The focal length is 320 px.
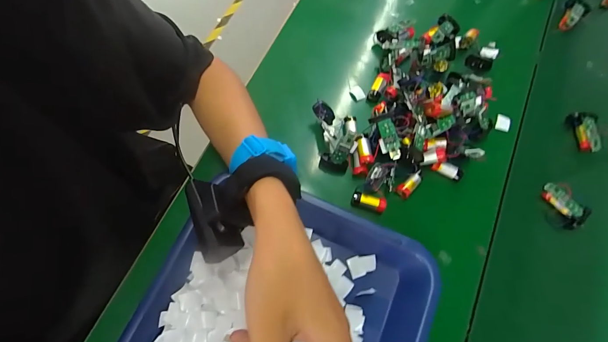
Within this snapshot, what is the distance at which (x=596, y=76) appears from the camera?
0.456m

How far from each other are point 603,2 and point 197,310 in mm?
702

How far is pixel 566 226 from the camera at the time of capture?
36.5 centimetres

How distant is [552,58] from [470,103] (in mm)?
245

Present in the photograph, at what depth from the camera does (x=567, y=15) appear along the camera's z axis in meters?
0.463

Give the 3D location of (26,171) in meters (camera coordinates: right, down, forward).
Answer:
(-0.262, 0.001, 0.293)

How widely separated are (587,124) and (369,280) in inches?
13.20

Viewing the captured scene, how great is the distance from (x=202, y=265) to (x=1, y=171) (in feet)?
0.657

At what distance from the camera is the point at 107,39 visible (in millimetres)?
218

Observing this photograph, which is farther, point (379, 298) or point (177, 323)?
point (379, 298)

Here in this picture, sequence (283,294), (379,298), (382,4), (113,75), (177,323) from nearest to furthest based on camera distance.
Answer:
1. (283,294)
2. (113,75)
3. (177,323)
4. (379,298)
5. (382,4)

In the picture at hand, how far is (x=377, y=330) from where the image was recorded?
32.1 centimetres

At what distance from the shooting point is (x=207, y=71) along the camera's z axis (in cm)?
32.8

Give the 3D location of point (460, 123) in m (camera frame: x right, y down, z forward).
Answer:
(0.165, -0.050, 0.339)

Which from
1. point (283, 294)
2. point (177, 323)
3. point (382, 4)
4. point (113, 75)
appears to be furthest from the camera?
point (382, 4)

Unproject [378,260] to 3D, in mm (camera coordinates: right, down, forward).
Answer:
(79, 95, 339)

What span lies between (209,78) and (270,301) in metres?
0.233

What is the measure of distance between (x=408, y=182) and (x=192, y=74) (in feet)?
0.853

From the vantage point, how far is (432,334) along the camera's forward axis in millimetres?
341

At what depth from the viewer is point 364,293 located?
1.070ft

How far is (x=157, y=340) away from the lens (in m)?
0.296

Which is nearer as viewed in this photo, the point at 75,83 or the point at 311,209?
the point at 75,83
